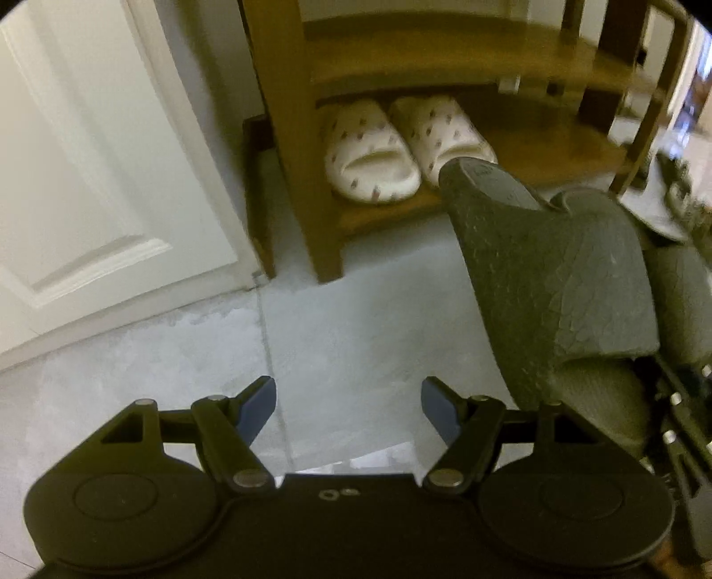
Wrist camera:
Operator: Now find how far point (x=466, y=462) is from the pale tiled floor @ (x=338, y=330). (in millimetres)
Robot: 362
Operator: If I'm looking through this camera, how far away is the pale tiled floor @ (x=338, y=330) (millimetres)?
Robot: 425
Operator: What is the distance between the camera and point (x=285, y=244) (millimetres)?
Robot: 506
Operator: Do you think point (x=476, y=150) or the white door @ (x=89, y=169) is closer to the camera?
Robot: white door @ (x=89, y=169)
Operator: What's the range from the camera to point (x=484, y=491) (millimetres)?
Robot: 54
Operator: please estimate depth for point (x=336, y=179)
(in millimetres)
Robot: 378
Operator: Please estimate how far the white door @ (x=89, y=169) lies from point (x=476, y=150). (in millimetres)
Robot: 449
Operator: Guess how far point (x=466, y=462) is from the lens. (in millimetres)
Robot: 65
